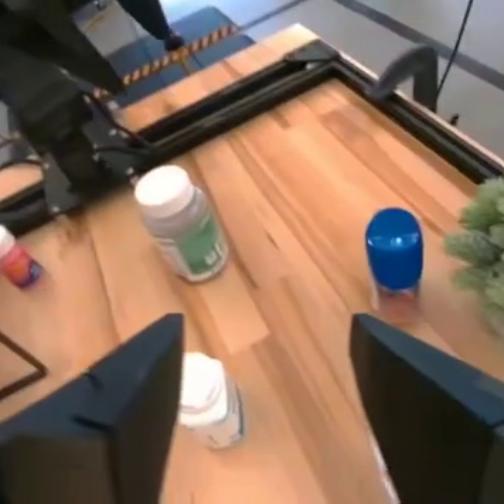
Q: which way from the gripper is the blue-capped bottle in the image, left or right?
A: right
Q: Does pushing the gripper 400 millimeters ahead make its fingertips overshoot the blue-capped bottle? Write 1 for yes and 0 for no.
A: 1
